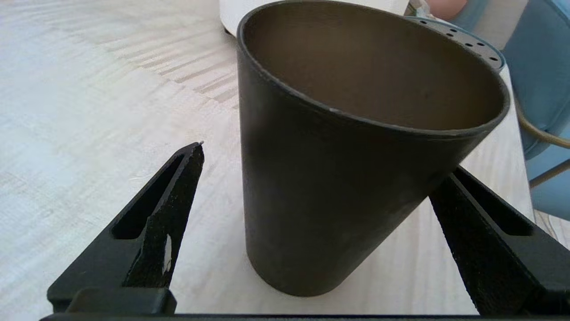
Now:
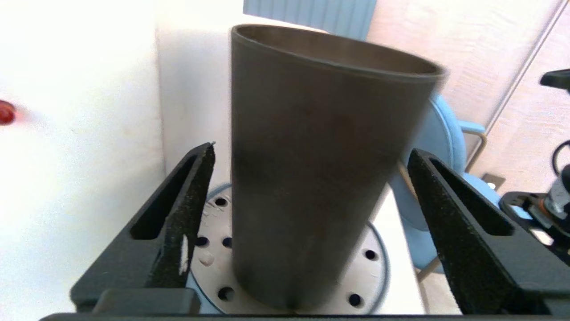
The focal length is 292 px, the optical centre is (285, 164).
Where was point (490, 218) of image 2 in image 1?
on the gripper
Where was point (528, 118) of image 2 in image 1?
out of view
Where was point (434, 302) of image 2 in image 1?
hidden
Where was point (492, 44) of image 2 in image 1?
out of view
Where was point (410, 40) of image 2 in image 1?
out of view
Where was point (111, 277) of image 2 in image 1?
on the gripper
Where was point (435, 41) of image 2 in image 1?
out of view
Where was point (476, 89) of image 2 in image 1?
out of view
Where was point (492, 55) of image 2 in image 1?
out of view
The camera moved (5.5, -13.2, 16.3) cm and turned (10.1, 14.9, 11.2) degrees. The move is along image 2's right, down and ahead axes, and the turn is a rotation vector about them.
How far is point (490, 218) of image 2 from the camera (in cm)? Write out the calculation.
In image 1: it moves with the camera, so can't triangulate
Depth ≈ 8.9 cm
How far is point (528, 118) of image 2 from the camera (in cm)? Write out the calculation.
In image 1: out of view, so can't triangulate
Depth ≈ 111.8 cm
